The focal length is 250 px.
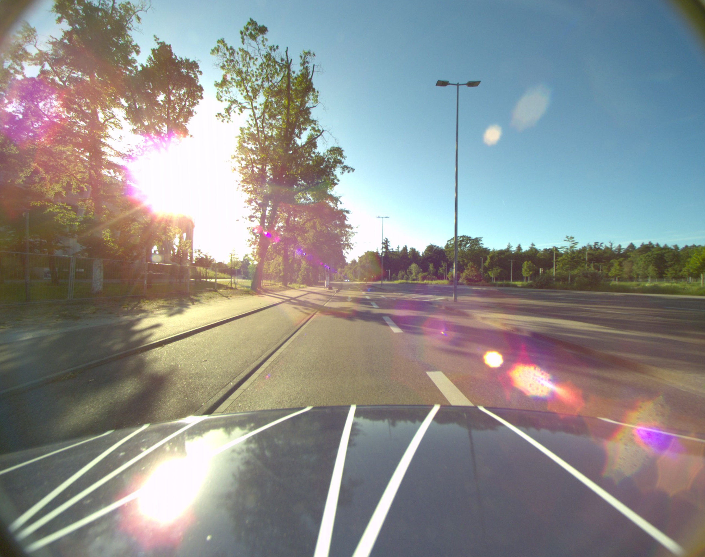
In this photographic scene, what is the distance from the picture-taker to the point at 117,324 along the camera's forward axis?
24.7ft

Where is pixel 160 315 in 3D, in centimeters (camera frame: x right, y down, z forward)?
(-727, 127, 928)

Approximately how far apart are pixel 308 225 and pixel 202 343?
93.1ft

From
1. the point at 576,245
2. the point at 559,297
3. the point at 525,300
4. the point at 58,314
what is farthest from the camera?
the point at 576,245

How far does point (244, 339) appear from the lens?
22.1ft

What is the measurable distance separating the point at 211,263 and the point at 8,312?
118 ft

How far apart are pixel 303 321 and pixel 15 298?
15361 millimetres

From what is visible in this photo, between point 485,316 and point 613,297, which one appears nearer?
point 485,316

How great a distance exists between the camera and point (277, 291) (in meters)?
24.8

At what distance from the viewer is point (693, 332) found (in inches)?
272

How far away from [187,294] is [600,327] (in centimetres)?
2120

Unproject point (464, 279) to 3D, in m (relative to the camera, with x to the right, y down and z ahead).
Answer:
(22.89, -0.37, 51.40)

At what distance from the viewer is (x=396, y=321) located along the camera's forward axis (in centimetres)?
938

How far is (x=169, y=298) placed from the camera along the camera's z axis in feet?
48.6

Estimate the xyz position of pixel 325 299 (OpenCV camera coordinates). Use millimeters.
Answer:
(-2259, 1405, 19694)

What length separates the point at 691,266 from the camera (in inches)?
1250

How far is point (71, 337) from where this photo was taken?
5.92m

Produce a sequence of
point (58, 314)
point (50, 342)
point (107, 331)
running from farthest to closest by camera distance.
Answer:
point (58, 314), point (107, 331), point (50, 342)

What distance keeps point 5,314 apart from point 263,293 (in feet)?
45.0

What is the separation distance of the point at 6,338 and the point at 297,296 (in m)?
14.8

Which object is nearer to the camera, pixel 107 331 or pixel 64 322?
pixel 107 331

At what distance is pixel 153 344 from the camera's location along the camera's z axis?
5.66m

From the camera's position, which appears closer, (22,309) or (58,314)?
(58,314)
